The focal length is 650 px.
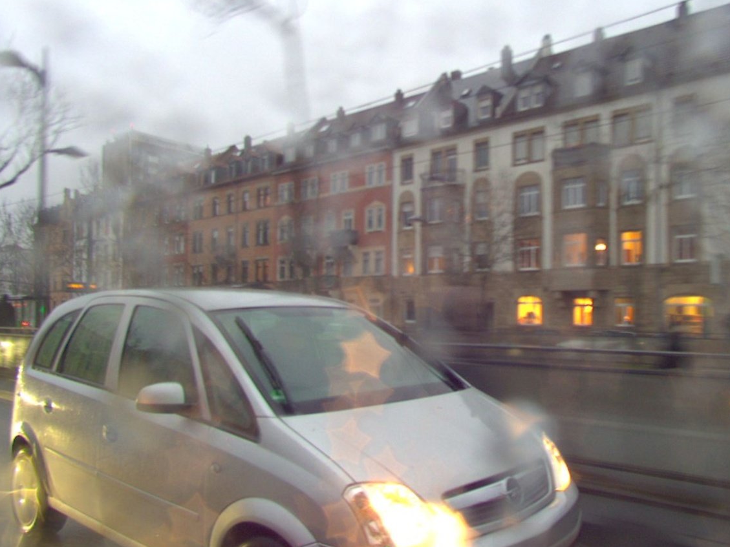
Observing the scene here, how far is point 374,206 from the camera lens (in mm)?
52189

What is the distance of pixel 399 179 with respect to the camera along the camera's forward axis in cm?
5028

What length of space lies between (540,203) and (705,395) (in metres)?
29.9

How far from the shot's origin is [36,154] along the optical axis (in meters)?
17.5

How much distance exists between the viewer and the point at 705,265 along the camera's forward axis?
33873 mm

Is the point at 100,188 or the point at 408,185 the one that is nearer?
the point at 100,188

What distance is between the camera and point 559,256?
128 feet

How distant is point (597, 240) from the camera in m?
37.5

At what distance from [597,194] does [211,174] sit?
44.3 m

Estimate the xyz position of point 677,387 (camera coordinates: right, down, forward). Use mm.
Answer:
(6505, 2292, 12912)

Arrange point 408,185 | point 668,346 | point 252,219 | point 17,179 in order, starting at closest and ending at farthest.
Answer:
point 668,346, point 17,179, point 408,185, point 252,219

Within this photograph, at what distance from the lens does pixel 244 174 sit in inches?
2579

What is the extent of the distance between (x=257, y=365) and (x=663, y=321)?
3533cm

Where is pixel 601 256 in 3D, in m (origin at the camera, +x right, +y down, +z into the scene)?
(14.22, -0.97, 37.85)

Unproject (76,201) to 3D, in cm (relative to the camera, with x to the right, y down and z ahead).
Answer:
(-1548, -373, 3613)

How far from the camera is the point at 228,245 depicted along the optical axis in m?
67.1

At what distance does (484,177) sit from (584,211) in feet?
28.7

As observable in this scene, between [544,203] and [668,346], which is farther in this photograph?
[544,203]

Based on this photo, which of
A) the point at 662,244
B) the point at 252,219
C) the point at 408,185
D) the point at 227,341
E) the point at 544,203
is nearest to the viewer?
the point at 227,341

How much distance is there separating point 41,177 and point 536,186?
33.8m

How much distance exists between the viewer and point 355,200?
2118 inches

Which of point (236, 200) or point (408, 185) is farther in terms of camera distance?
point (236, 200)

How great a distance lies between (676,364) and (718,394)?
85.5 inches
